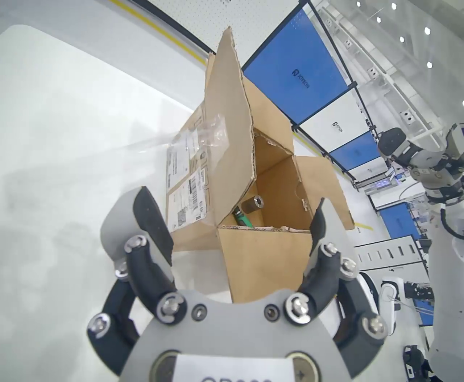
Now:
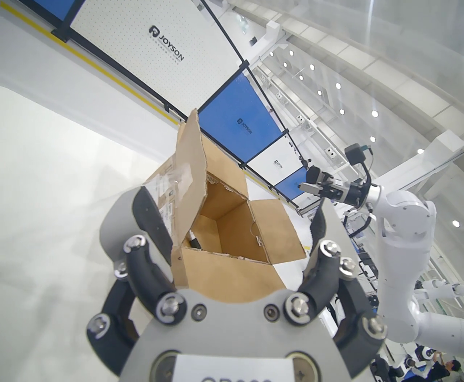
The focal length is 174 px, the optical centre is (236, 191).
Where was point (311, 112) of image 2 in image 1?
[388, 64]
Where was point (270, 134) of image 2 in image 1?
[332, 89]
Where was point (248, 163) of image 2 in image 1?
[301, 125]
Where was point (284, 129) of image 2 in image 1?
[351, 82]
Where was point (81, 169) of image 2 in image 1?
[105, 108]
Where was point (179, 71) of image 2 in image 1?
[228, 14]
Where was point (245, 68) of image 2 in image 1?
[307, 3]
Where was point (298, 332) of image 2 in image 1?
on the gripper
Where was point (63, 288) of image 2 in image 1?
[76, 227]
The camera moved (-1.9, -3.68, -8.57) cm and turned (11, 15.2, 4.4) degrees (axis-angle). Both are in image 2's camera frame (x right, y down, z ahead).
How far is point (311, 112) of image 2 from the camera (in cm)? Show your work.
In image 1: (388, 64)
Lens distortion: too large to triangulate
Depth by eye ≈ 624.8 cm
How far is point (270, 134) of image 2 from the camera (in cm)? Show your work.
In image 1: (332, 89)
Lens distortion: small
Without the rotation = (332, 89) rotated by (-11, -15.2, -4.4) degrees = (268, 133)
Parallax in x = 268 - 270 = -2 px, too small to triangulate
Depth by eye ≈ 310.6 cm
